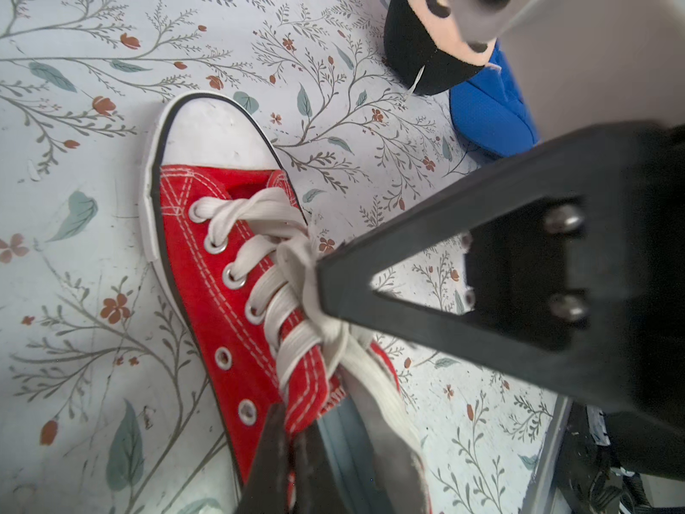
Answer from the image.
| point 306,352 depth estimate | 8.7cm. |
| point 345,407 depth value | 8.8cm. |
| point 405,301 depth | 8.2cm. |
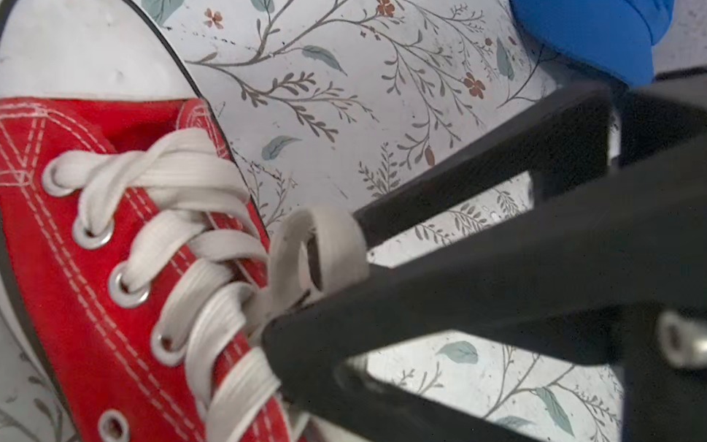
| point 98,229 depth estimate | 10.5cm. |
| point 63,214 depth value | 10.7cm. |
| point 505,153 depth | 12.1cm. |
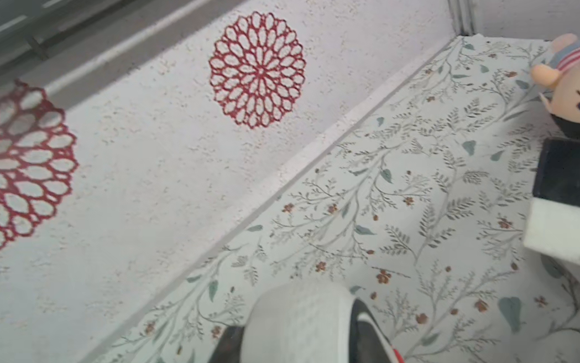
| point 110,257 depth estimate | 52.9cm. |
| point 360,139 depth value | 61.8cm. |
| point 522,274 depth | 35.7cm. |
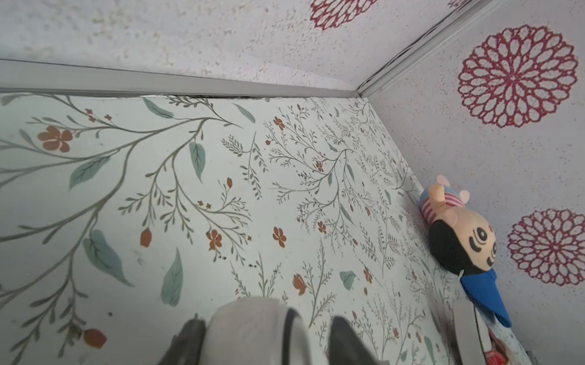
| point 537,194 depth estimate | 72.3cm. |
| point 263,187 depth value | 25.7cm. |
| point 331,262 depth | 28.4cm. |
